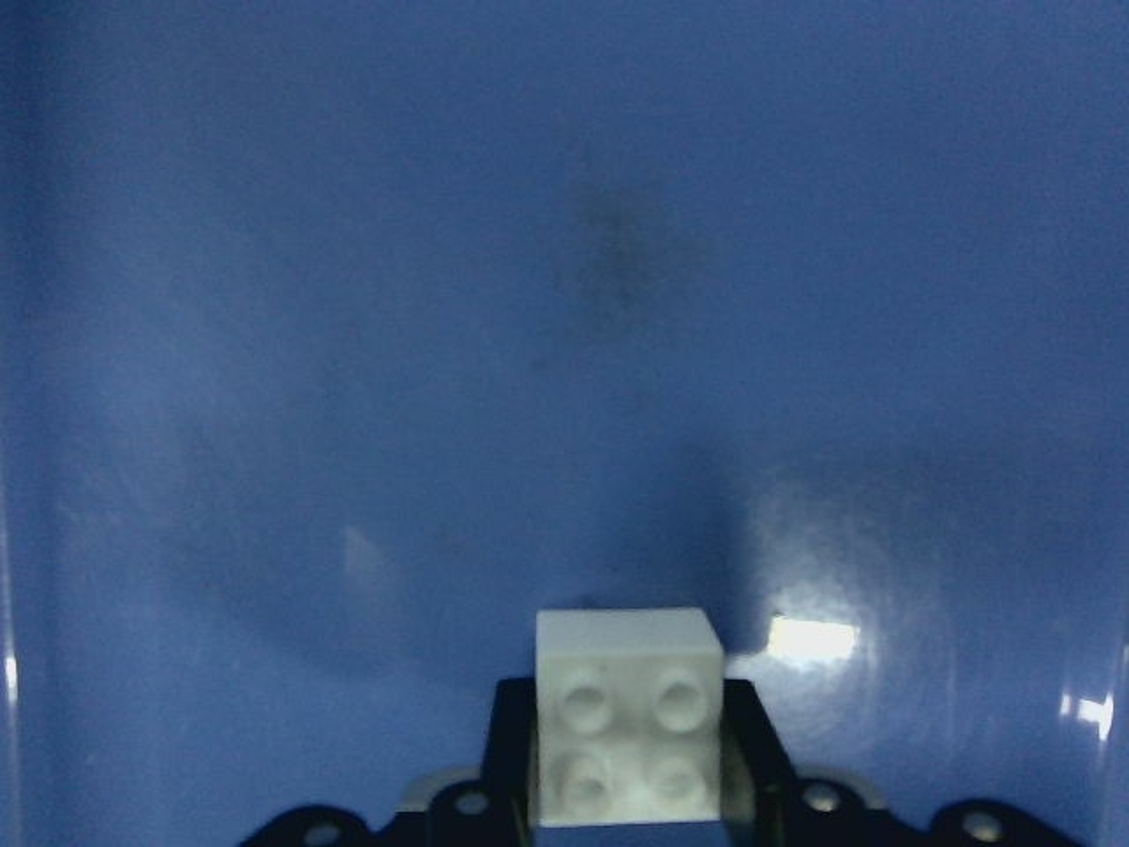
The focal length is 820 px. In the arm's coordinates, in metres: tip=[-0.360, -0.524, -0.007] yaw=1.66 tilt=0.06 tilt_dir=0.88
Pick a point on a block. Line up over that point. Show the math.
Block: at (628, 678)
Going straight down, the gripper lands at: (632, 719)
Offset right in the image ≈ -0.003 m
Offset up in the image ≈ 0.019 m
Image right, in the arm's axes = (cos(yaw), sin(yaw)) = (cos(1.66), sin(1.66)) = (-0.089, 0.996)
Image up, in the arm's axes = (-sin(yaw), cos(yaw)) = (-0.996, -0.089)
Move = offset right × image right + offset up × image up = -0.003 × (-0.089, 0.996) + 0.019 × (-0.996, -0.089) = (-0.019, -0.005) m
New position = tip + move = (-0.360, -0.524) + (-0.019, -0.005) = (-0.379, -0.529) m
Length of the move = √((-0.019)² + (-0.005)²) = 0.01965 m
Lined up before moving (within 0.02 m)? 0.01965 < 0.02, so yes
